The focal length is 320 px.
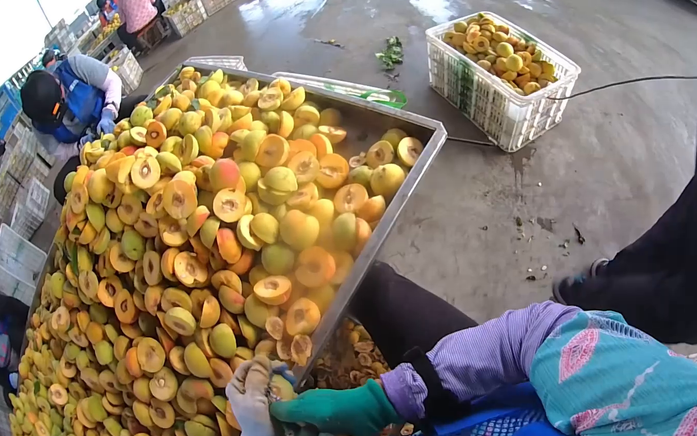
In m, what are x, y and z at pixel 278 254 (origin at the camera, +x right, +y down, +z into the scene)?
(-0.117, 0.060, 0.514)

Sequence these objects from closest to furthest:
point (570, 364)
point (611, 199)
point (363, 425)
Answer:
point (570, 364) < point (363, 425) < point (611, 199)

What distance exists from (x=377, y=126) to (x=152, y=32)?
320.6 cm

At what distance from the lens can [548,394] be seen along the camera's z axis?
7.81 inches

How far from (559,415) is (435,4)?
201.5cm

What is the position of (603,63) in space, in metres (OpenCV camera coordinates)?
(1.321, -0.840, 1.131)

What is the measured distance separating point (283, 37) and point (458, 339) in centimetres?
208.2

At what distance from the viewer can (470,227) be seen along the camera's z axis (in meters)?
0.926

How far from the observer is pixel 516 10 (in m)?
1.464

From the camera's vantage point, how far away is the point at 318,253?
500 millimetres

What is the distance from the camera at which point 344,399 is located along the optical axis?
0.297 meters

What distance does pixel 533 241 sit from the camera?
85.3cm

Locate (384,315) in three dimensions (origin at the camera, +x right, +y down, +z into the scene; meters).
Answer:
(0.059, 0.169, 0.534)

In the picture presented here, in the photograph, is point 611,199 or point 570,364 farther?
point 611,199

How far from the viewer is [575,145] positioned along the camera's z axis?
0.952 m

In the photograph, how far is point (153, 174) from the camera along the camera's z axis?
1.610ft

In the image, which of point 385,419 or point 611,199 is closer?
point 385,419

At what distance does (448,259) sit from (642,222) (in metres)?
0.770

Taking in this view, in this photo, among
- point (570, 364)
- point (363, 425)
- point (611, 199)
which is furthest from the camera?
point (611, 199)

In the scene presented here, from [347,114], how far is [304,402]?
57.1cm

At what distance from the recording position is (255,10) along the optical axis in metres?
2.186

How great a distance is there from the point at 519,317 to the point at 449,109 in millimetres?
1070
